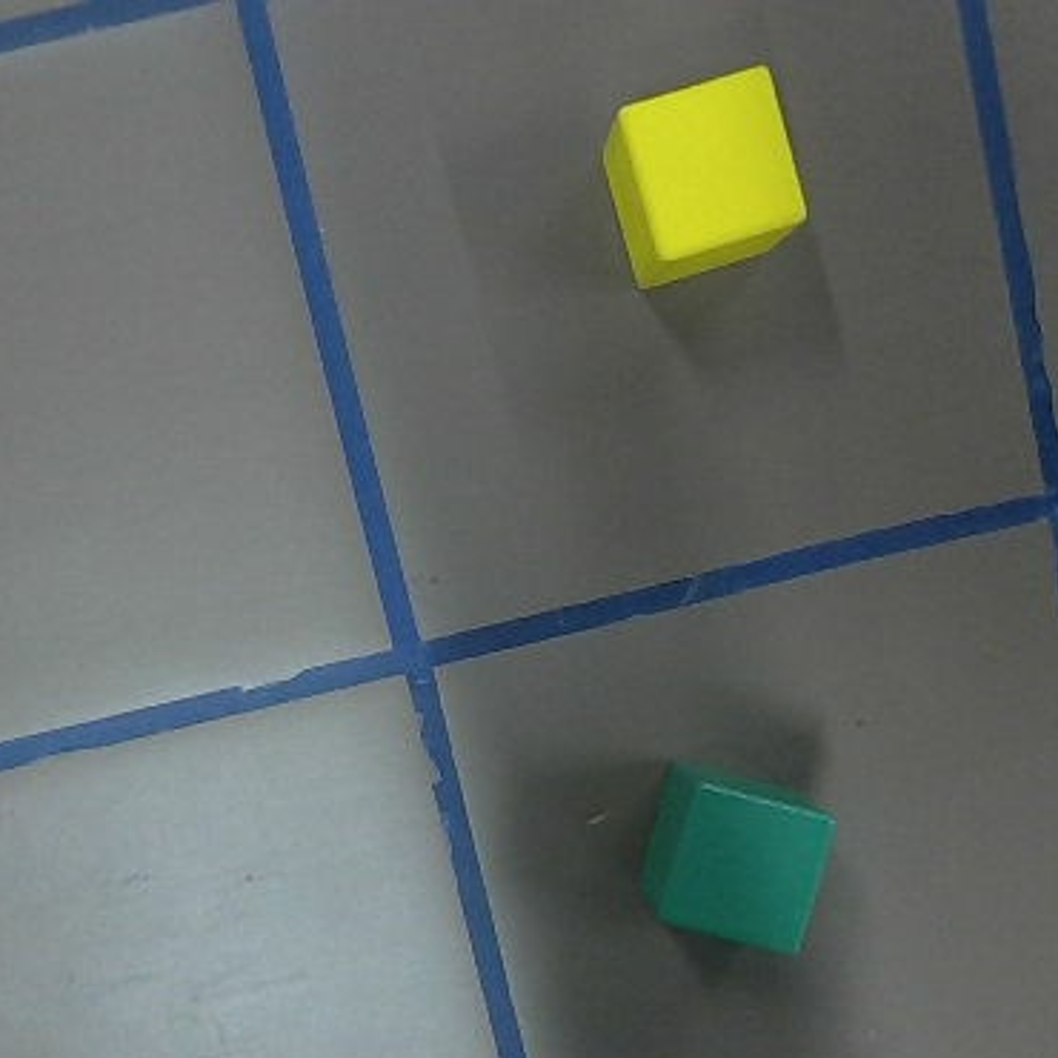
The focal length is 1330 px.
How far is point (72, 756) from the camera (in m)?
0.479
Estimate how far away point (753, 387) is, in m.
0.474
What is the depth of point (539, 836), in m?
0.489
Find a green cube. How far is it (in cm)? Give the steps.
Location: (739, 859)
Endpoints: (713, 939), (756, 782)
Size in pixels = √((756 - 713)² + (939 - 782)²) = 163 px
Physical size ≈ 5.5 cm
Depth = focal length · physical size / size in pixels = 1330 · 5.5 / 163 = 44.9 cm
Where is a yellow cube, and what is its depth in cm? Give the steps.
Location: (704, 172)
Endpoints: (612, 204), (793, 152)
Size in pixels = √((793 - 612)² + (204 - 152)²) = 188 px
Physical size ≈ 6.2 cm
Depth = focal length · physical size / size in pixels = 1330 · 6.2 / 188 = 43.9 cm
